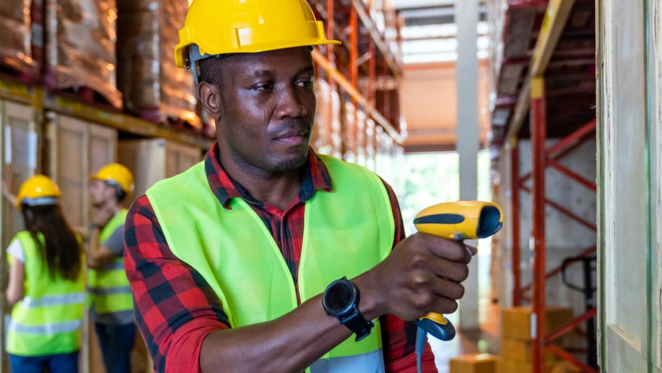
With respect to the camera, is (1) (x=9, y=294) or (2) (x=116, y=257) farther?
(2) (x=116, y=257)

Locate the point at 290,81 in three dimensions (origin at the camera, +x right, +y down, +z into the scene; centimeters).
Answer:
(-10, -25, 163)

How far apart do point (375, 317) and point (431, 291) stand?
0.44ft

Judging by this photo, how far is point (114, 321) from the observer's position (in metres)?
5.06

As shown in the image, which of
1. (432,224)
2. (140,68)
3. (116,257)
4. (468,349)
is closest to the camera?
(432,224)

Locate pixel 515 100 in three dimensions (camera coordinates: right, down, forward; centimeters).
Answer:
(194, -90, 739)

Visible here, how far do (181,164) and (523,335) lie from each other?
3.86 metres

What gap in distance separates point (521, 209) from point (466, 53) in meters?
2.15

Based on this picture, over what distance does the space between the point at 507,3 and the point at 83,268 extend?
3.16m

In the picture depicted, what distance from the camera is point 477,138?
9041mm

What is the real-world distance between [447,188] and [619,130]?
26411 millimetres

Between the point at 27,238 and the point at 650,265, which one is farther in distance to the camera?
the point at 27,238

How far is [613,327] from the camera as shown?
1609 millimetres

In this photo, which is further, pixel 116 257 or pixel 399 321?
pixel 116 257

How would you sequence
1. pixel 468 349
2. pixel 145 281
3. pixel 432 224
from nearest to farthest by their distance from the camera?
pixel 432 224 → pixel 145 281 → pixel 468 349

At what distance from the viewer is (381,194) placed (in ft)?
5.92

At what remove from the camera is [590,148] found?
782 cm

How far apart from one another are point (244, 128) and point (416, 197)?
85.5ft

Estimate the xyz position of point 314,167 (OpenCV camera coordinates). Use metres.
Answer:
(-0.04, -0.05, 1.78)

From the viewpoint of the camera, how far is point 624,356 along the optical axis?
1.47 m

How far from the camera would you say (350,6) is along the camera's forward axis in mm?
12472

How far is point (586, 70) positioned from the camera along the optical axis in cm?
513

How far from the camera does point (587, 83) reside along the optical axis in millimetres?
5372
